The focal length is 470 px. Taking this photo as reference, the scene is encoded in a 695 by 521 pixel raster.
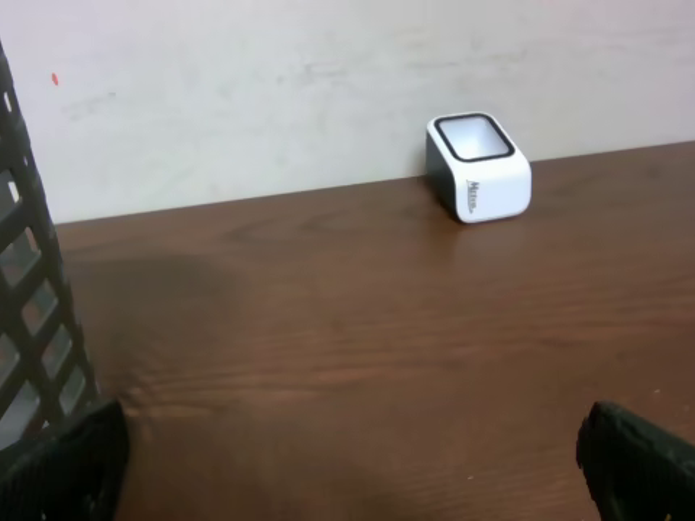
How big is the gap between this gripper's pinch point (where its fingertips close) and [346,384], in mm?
229

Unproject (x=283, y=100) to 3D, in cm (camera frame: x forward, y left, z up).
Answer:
(53.8, 7.4, 18.3)

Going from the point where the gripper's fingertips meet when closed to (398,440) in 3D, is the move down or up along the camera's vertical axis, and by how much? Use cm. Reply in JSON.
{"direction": "down", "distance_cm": 7.3}

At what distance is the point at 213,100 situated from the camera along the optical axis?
0.53 metres

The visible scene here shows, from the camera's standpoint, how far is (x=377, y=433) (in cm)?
28.3

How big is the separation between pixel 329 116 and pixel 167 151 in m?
0.19

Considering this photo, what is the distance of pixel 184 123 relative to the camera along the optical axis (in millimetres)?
533

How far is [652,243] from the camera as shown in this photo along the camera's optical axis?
44.2 centimetres

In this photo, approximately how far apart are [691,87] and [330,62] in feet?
1.59

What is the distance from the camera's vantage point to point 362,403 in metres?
0.30

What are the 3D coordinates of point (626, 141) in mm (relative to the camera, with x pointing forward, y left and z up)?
(641, -383, 164)

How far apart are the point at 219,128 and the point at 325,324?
0.968 feet

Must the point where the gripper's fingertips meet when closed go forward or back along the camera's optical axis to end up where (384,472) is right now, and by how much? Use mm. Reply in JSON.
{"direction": "forward", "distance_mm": 165}

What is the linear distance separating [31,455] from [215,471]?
221 millimetres

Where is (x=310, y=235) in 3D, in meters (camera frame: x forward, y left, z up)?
(0.494, 0.039, 0.026)

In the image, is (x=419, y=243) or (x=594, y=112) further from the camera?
(x=594, y=112)

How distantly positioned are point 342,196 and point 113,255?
0.26 m

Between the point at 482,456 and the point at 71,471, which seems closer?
the point at 71,471

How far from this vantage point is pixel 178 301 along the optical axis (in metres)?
0.41

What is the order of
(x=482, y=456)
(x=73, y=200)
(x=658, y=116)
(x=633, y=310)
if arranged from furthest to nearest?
(x=658, y=116) → (x=73, y=200) → (x=633, y=310) → (x=482, y=456)

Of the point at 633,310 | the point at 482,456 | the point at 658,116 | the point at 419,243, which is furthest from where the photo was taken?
the point at 658,116

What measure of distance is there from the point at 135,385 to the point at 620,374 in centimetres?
33.1

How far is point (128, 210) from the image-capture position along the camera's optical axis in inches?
22.52

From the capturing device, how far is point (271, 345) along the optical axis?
0.35 metres

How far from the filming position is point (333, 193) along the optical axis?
0.58 meters

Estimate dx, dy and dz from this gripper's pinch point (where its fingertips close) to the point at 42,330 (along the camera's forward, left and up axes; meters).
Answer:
(0.090, 0.120, 0.006)

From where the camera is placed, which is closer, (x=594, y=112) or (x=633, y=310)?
(x=633, y=310)
